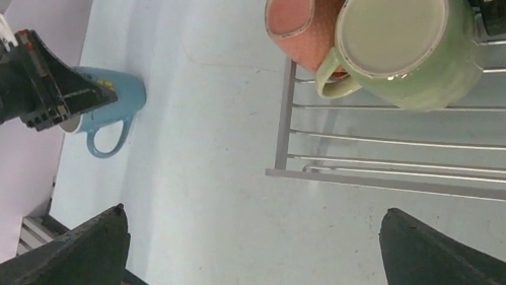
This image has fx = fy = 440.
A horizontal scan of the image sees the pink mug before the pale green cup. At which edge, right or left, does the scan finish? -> Right.
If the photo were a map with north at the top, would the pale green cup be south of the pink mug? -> Yes.
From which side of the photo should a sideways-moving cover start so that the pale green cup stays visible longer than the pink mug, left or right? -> Left.
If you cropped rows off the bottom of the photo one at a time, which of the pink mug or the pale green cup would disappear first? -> The pale green cup.
